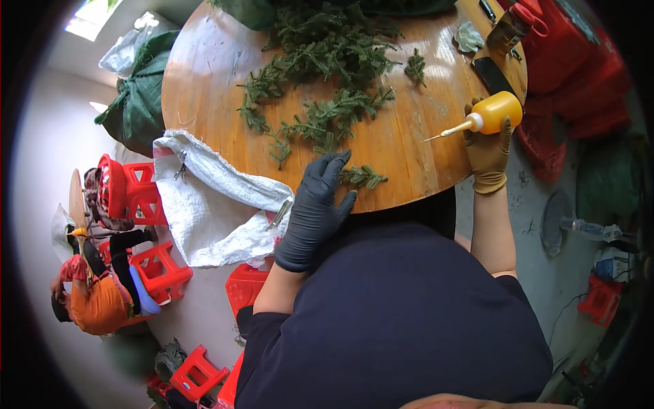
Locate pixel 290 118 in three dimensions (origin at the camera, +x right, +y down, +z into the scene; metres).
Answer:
(-0.090, -0.164, 0.380)

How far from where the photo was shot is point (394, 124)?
35.5 cm

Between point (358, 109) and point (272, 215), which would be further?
point (272, 215)

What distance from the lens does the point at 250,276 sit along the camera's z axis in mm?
713

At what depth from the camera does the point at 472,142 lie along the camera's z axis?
31.2cm

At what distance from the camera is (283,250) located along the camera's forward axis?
1.004 ft

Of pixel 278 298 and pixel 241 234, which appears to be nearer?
pixel 278 298

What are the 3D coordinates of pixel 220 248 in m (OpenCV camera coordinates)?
(-0.250, 0.099, 0.396)

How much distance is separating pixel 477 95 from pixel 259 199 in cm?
50.9

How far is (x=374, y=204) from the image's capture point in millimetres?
367

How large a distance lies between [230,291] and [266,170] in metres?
0.585

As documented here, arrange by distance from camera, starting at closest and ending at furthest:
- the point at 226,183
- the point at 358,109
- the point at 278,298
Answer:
the point at 278,298 < the point at 358,109 < the point at 226,183

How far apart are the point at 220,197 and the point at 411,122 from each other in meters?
0.534

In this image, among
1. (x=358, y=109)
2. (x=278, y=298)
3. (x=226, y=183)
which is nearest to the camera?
(x=278, y=298)

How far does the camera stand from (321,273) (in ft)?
0.877

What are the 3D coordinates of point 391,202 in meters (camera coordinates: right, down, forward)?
(0.098, -0.001, 0.364)

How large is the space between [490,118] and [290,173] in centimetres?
36.2

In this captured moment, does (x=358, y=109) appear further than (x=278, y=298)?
Yes

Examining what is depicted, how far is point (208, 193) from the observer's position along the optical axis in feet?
1.670

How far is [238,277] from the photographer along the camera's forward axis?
2.332 ft

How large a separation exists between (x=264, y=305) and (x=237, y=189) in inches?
9.14

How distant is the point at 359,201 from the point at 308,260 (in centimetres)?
13.8

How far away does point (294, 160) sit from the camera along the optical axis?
1.249ft
